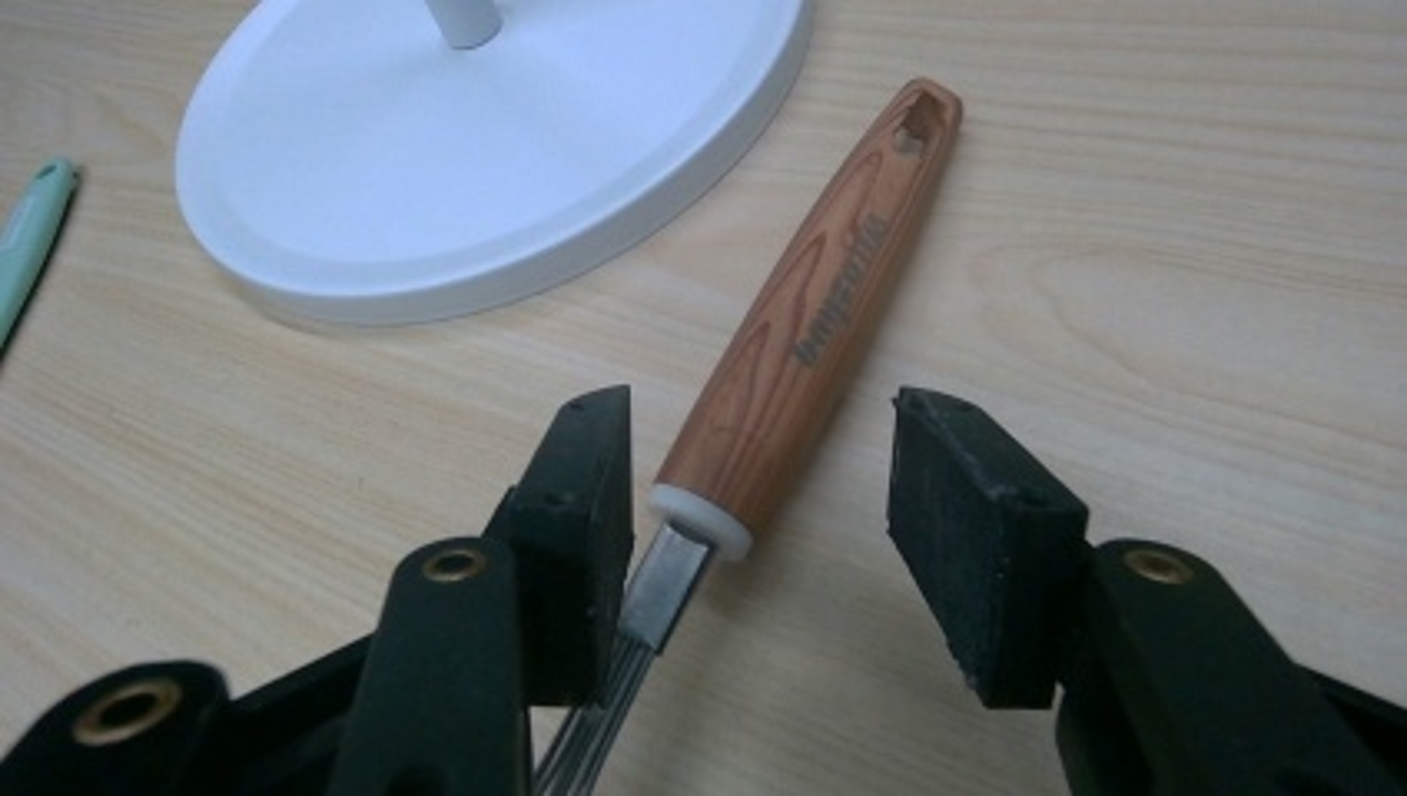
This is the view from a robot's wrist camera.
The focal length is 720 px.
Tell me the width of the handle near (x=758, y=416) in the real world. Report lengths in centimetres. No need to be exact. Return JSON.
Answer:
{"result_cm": 2}
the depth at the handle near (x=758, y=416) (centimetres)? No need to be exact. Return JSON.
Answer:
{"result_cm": 13}
